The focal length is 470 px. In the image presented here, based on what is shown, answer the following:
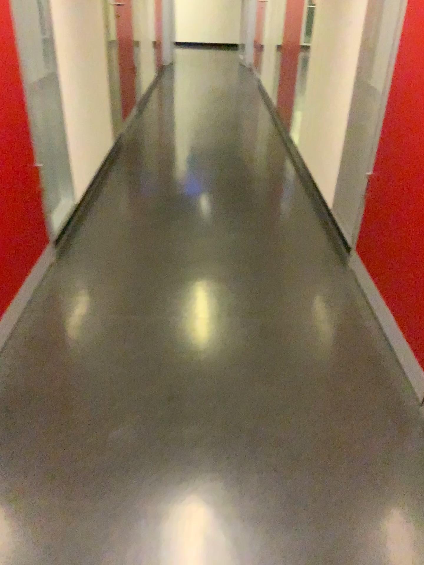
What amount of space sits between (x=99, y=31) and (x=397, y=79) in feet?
7.29

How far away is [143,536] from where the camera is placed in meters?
1.19

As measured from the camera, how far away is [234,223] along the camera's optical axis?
9.34 feet

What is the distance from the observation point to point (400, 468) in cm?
139

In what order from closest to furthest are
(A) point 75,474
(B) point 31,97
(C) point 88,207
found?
(A) point 75,474
(B) point 31,97
(C) point 88,207

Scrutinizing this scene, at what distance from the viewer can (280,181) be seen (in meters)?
3.48

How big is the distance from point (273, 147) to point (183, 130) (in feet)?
3.31

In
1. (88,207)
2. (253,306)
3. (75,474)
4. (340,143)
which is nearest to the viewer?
(75,474)

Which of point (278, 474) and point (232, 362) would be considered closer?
point (278, 474)

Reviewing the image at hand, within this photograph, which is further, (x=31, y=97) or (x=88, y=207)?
(x=88, y=207)

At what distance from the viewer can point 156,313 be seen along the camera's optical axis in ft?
6.64

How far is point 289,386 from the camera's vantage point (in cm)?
167

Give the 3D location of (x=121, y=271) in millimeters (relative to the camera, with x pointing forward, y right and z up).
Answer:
(2311, -438, 24)

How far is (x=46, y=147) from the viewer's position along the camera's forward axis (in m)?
2.56

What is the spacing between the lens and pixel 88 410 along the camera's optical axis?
60.7 inches

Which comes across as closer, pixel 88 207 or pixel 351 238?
pixel 351 238

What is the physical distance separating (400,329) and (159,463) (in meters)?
1.03

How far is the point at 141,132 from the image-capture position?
450 cm

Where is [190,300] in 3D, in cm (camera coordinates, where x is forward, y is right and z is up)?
(212, -9, -11)

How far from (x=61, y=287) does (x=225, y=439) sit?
43.7 inches

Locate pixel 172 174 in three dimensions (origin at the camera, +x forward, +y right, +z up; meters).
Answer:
(3.55, -0.29, 0.77)

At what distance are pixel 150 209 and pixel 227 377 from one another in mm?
1566

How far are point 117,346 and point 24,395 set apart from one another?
14.7 inches
